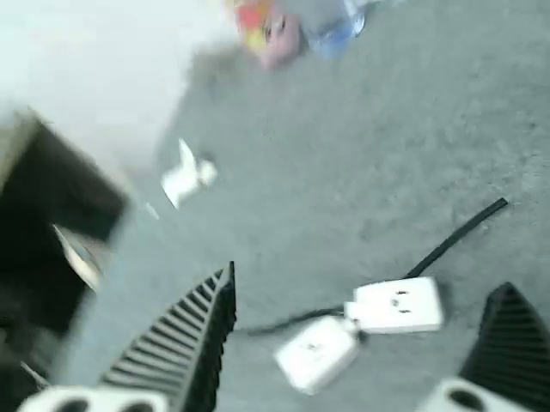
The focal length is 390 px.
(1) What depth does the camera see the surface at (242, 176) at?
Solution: approx. 39.0 cm
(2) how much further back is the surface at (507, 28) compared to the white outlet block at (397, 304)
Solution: approx. 6.6 cm
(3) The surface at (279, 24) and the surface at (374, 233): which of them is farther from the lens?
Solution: the surface at (279, 24)
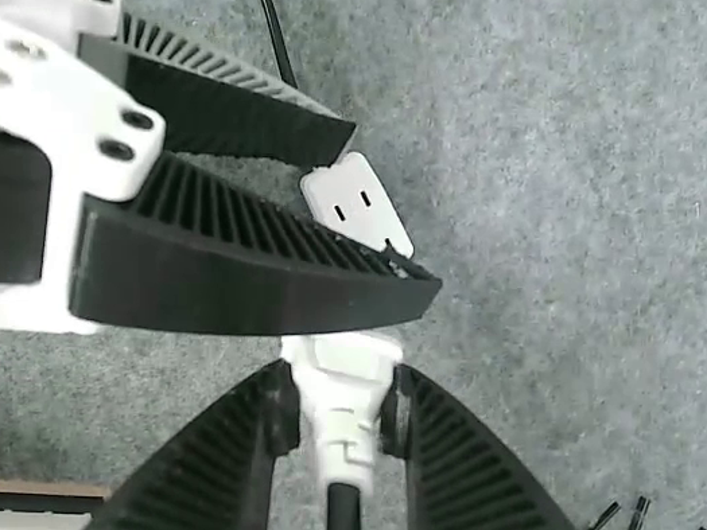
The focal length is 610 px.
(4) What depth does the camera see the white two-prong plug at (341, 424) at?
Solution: approx. 11.7 cm
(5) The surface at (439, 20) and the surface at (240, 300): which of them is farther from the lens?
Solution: the surface at (439, 20)
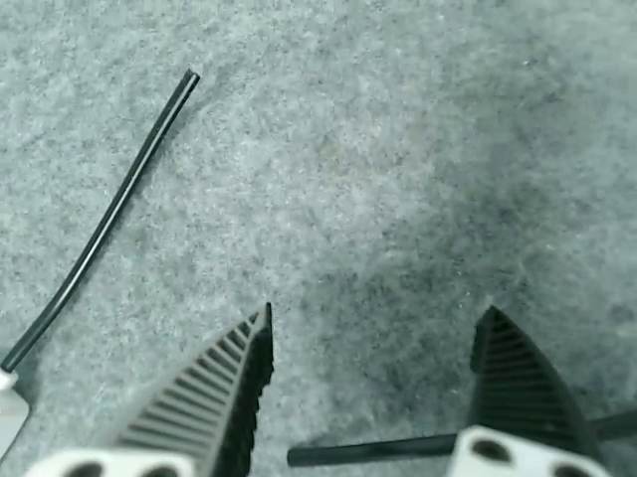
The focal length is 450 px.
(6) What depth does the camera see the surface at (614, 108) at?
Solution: approx. 13.6 cm
